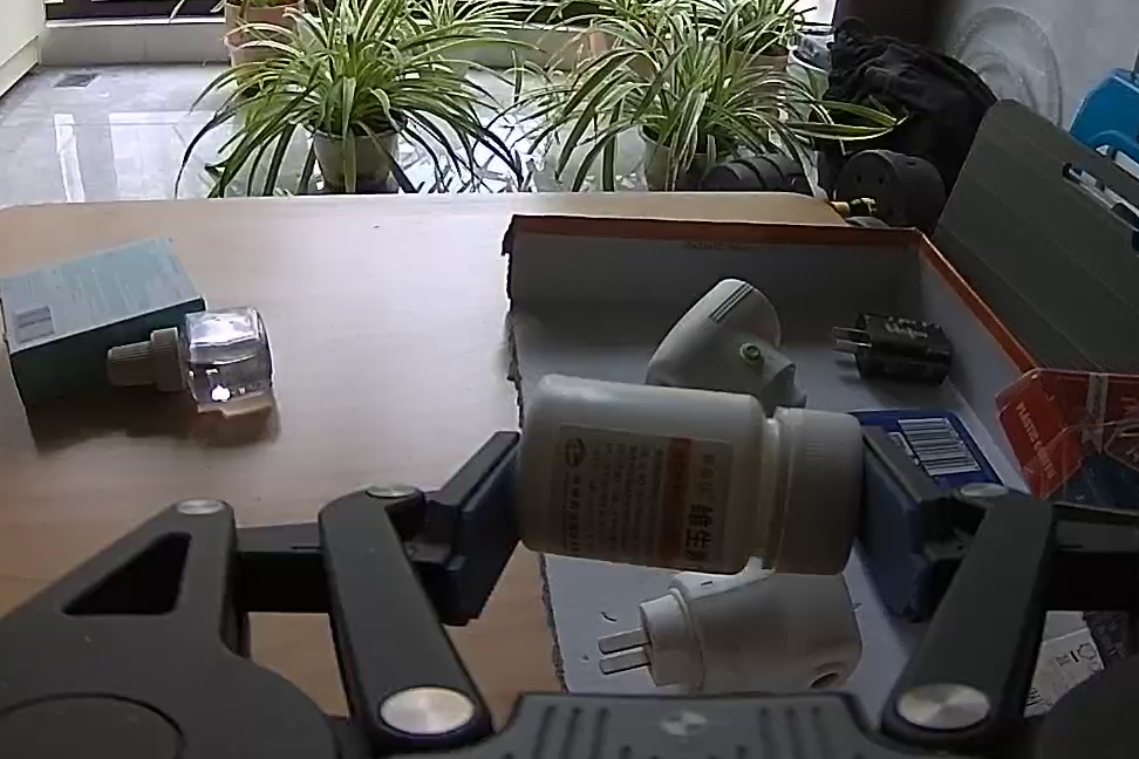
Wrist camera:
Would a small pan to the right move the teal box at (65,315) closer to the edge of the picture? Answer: Yes.
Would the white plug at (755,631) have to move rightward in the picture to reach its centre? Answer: No.
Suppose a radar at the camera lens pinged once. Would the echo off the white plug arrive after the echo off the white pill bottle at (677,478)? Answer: Yes.
